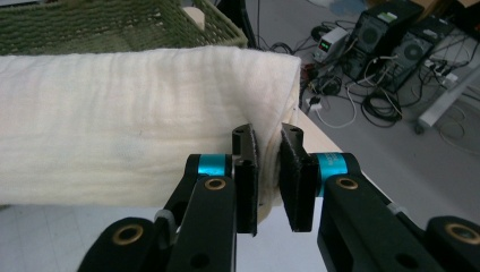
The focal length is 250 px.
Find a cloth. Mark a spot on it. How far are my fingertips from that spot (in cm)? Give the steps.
Where the fingertips would meet: at (259, 150), depth ~ 11.2 cm
Cloth: at (109, 116), depth ~ 13.7 cm
Ahead = object depth - fingertip depth = 13.7 - 11.2 = 2.5 cm
Right of the fingertips ~ -8.2 cm
Down from the fingertips ~ -1.7 cm
Total distance = sqrt(ahead**2 + right**2 + down**2) = sqrt(2.5**2 + (-8.2)**2 + (-1.7)**2) = 8.7 cm
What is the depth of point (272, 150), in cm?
10.2
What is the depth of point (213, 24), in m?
0.31
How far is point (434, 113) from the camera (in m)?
1.29
